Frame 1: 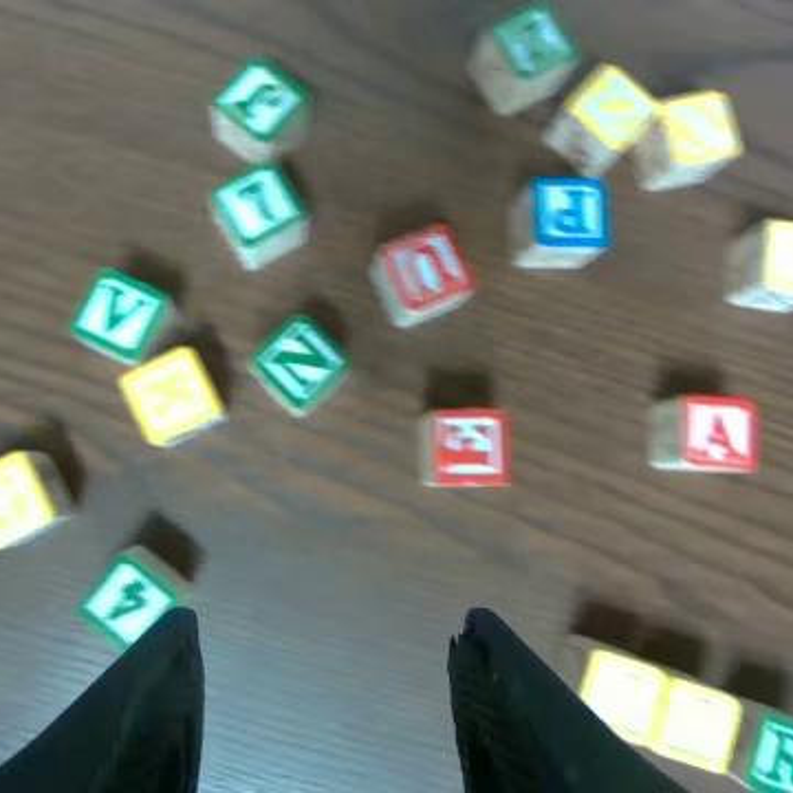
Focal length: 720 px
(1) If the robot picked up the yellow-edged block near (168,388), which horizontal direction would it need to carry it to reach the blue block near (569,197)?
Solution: Right
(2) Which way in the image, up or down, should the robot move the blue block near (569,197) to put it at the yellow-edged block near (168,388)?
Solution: Down
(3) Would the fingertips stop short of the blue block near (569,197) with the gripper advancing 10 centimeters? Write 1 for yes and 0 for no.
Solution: 1
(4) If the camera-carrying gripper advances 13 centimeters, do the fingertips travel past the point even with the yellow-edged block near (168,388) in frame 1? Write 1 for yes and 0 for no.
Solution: 0
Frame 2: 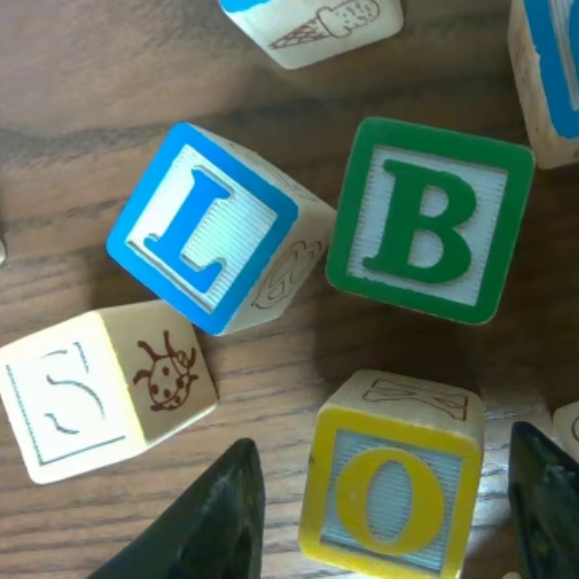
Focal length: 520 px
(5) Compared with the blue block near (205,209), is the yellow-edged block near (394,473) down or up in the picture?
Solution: Down
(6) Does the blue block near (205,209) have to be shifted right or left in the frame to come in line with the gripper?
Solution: Right
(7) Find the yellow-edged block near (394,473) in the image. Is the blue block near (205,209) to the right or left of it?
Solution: Left
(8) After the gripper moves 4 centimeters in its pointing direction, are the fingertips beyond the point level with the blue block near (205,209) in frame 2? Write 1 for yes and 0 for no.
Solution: 1
